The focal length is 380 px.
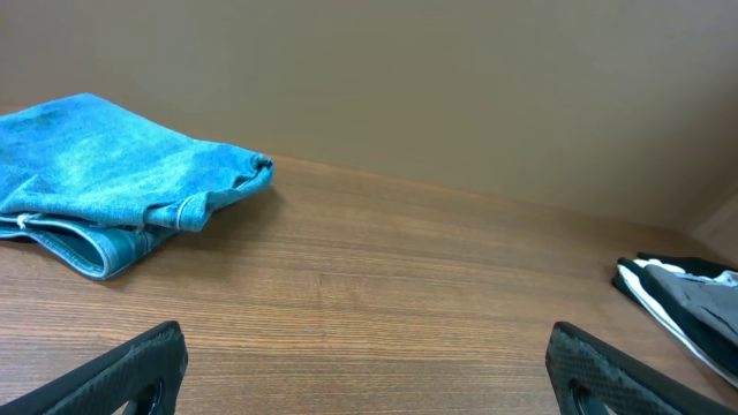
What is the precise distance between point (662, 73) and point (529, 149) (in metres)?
0.25

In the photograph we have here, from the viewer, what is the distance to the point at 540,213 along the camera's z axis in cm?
71.6

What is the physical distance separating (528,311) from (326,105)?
394mm

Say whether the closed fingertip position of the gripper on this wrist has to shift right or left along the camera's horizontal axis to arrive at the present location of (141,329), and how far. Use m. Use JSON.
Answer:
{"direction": "left", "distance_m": 0.166}

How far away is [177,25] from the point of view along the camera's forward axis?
47.2 centimetres

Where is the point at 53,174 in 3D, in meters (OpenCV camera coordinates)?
(-0.288, -0.031, 0.337)

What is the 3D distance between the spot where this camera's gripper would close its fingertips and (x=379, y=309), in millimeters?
275

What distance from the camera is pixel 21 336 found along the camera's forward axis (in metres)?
0.24

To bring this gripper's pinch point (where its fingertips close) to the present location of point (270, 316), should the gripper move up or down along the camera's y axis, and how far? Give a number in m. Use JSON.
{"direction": "down", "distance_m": 0.057}

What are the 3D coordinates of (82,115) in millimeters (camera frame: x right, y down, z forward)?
(-316, -102, 407)

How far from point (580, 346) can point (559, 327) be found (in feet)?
0.03

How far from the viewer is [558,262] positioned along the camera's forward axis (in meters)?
0.57

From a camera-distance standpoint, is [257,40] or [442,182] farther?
[442,182]

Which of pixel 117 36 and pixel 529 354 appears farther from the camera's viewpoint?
pixel 117 36

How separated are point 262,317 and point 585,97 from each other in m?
0.62

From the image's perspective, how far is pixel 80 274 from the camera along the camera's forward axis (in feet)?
0.96

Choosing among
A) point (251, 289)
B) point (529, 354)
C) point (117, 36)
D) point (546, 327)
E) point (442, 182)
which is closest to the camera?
point (251, 289)

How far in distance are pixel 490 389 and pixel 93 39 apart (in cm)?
60.0

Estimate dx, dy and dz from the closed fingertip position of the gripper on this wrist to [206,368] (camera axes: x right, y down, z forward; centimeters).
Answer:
(-11.3, 7.8, 16.5)

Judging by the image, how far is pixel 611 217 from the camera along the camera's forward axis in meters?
0.82

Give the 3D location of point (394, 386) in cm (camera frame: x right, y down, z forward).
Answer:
(1.9, 14.0, 29.4)

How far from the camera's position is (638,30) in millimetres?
578

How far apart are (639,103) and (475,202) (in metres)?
0.34

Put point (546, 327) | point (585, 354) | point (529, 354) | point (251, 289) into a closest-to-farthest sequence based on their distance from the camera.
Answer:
point (585, 354)
point (251, 289)
point (529, 354)
point (546, 327)

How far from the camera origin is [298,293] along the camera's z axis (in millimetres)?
348

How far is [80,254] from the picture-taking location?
29.8 cm
